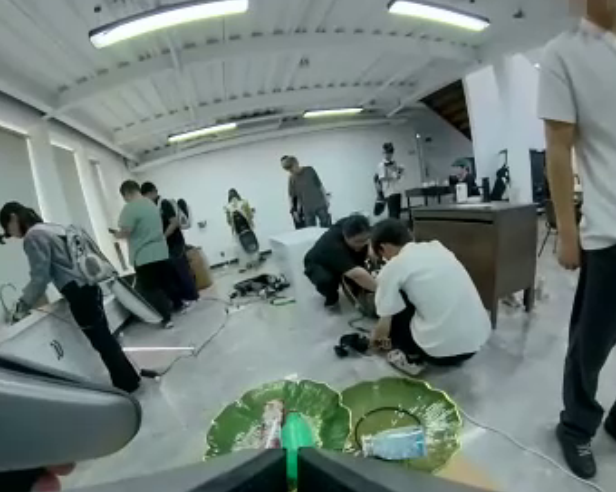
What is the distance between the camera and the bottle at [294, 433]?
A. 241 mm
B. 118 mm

A

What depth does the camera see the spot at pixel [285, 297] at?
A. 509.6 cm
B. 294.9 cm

B

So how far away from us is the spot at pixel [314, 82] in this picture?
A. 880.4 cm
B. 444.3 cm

B

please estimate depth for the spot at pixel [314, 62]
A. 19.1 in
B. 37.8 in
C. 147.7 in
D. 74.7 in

C

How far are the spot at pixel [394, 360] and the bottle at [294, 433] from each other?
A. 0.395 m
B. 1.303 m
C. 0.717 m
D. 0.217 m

B

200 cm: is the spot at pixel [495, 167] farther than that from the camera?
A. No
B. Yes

B

